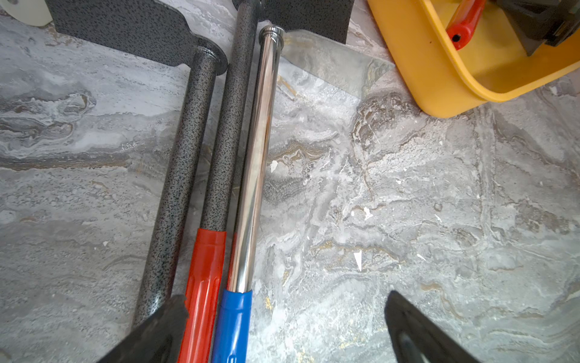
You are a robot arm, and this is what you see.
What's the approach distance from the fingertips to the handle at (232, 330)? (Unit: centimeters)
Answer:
About 3.0 cm
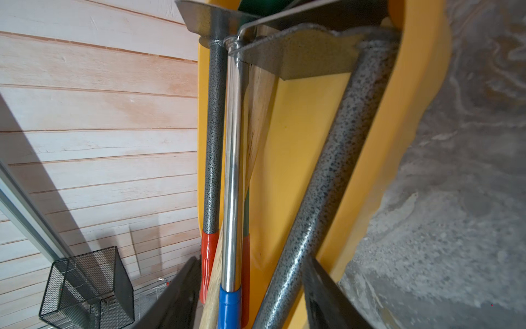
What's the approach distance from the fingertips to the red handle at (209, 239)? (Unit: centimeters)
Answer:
About 12.1 cm
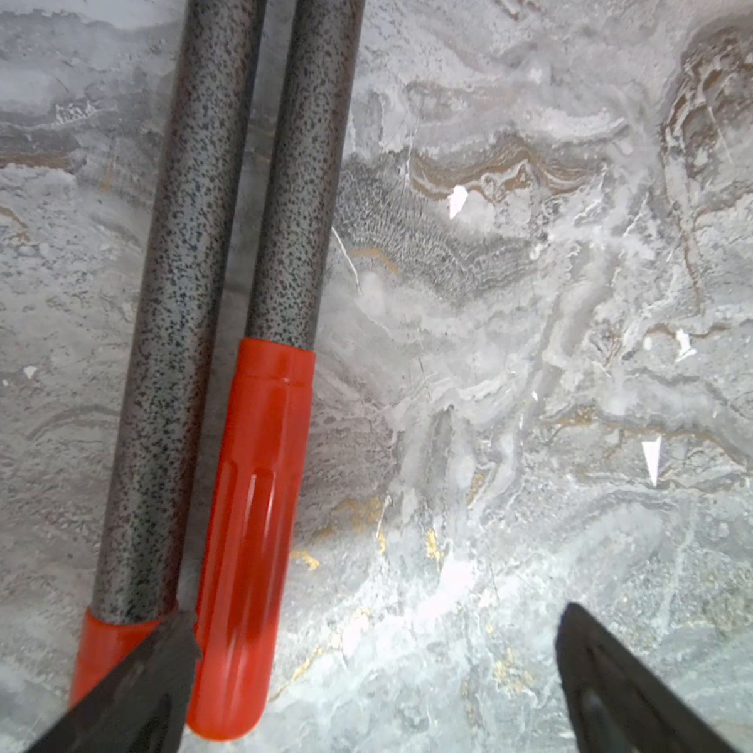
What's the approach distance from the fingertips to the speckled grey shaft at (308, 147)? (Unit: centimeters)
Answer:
About 8.2 cm
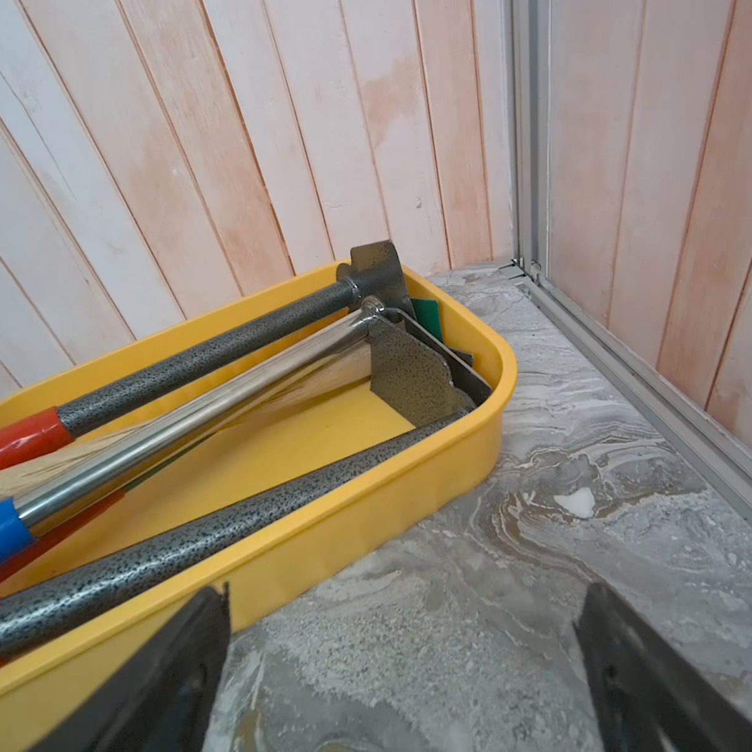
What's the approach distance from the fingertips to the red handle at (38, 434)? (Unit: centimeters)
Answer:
About 15.0 cm
